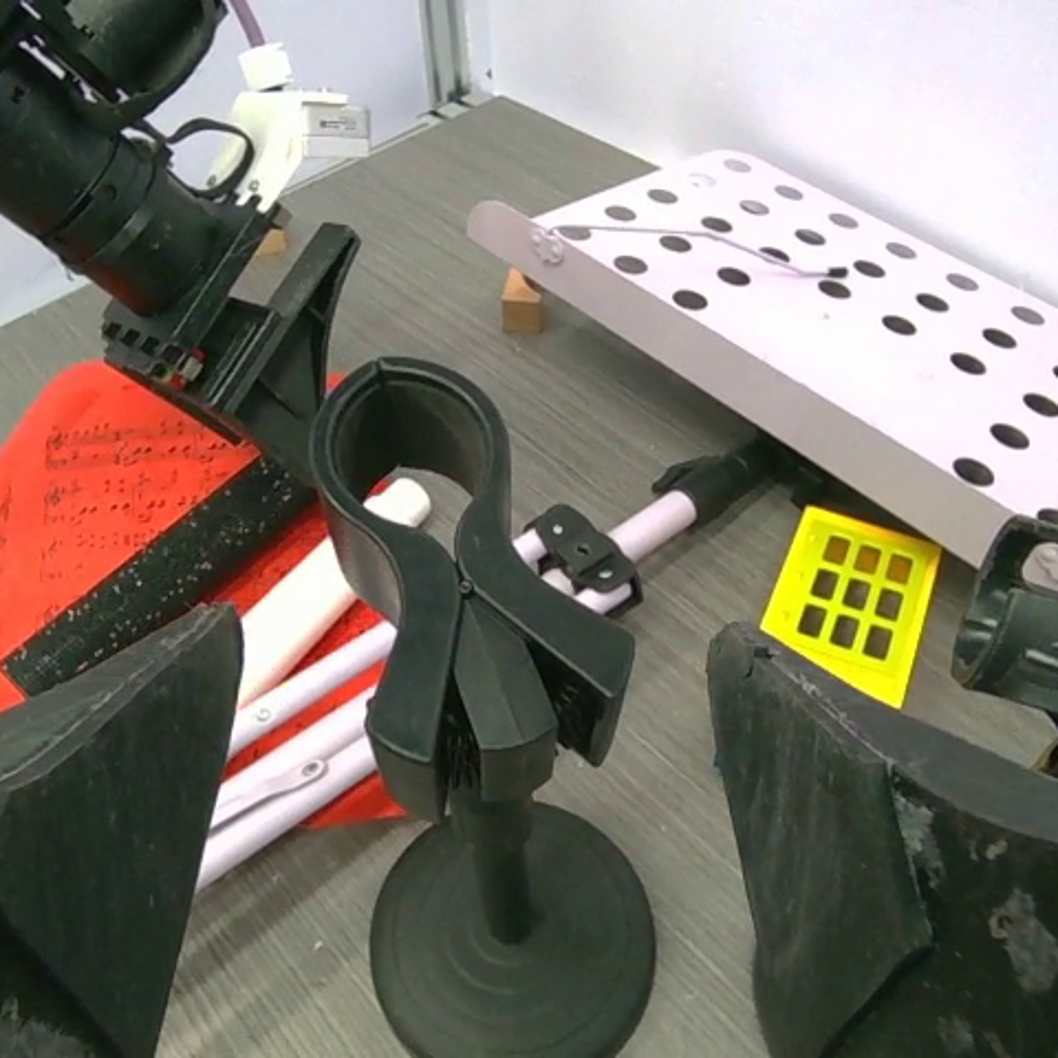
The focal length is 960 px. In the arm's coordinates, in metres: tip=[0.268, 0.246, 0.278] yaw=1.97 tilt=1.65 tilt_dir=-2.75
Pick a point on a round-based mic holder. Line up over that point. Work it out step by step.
Round-based mic holder: at (512, 915)
Spot straight below the gripper: (484, 753)
Error right in the image: about -0.004 m
Error up in the image: about 0.044 m (measured parallel to the ground, though from here the point appears below the landing spot)
Image right, in the arm's axes = (cos(yaw), sin(yaw)) = (cos(1.97), sin(1.97)) = (-0.389, 0.921)
Image up, in the arm's axes = (-sin(yaw), cos(yaw)) = (-0.921, -0.389)
Move = error right * image right + error up * image up = -0.004 * (-0.389, 0.921) + 0.044 * (-0.921, -0.389) = (-0.039, -0.021) m
Goal = tip + move = (0.268, 0.246) + (-0.039, -0.021) = (0.229, 0.225) m
Length of the move = sqrt((-0.039)^2 + (-0.021)^2) = 0.044 m
Lined up before moving (within 0.02 m)? 0.044 >= 0.02, so no
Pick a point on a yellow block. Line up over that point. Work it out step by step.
Yellow block: at (849, 605)
Spot straight below the gripper: (484, 753)
Error right in the image: about 0.150 m
Error up in the image: about 0.180 m
Image right, in the arm's axes = (cos(yaw), sin(yaw)) = (cos(1.97), sin(1.97)) = (-0.389, 0.921)
Image up, in the arm's axes = (-sin(yaw), cos(yaw)) = (-0.921, -0.389)
Move = error right * image right + error up * image up = 0.150 * (-0.389, 0.921) + 0.180 * (-0.921, -0.389) = (-0.224, 0.068) m
Goal = tip + move = (0.268, 0.246) + (-0.224, 0.068) = (0.044, 0.314) m
Length of the move = sqrt((-0.224)^2 + 0.068^2) = 0.234 m
Lined up before moving (within 0.02 m)? 0.234 >= 0.02, so no
